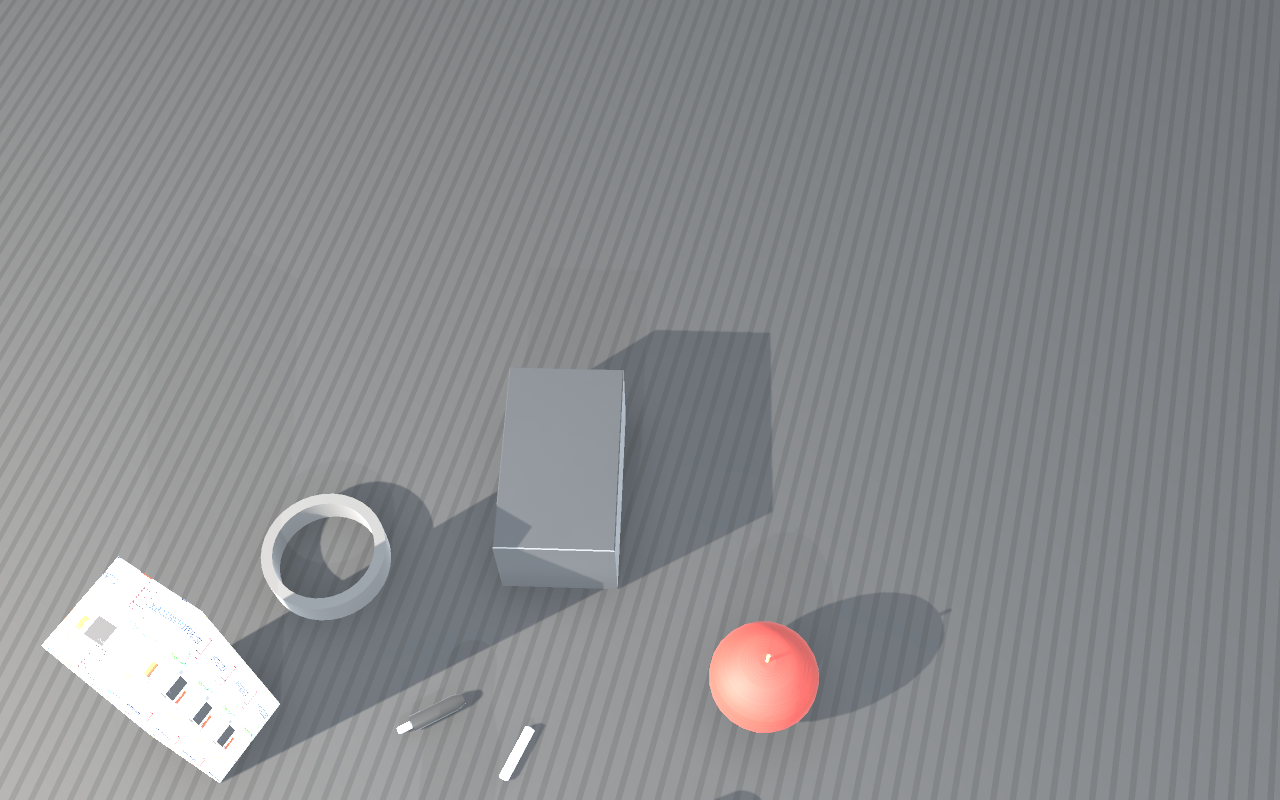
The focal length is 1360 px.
Query: Roughly how far is the box at pixel (561, 479) from the surface at (260, 691) in the actual scene in cm? A rough figure will do. Spell it out.
Result: Twenty-five centimetres.
Query: Roughly how far is the plug at pixel (433, 713) from the surface at (101, 138) in the actual scene in cm? A rough figure will do. Spell it out.
Result: Sixty-four centimetres.
Query: Roughly how far is the surface at (129, 211) from the surface at (1140, 351) in the actual scene in cm? A rough figure will do. Spell it out.
Result: Eighty-seven centimetres.
Query: Roughly how far is the surface at (1133, 408) from the surface at (615, 352) in the actual scene in cm? A rough figure will do. Spell it out.
Result: Forty-two centimetres.
Query: In this picture, how far from the camera is the plug at pixel (433, 713) in cm? A rough figure will do. Spell it out.
Result: Ninety-six centimetres.
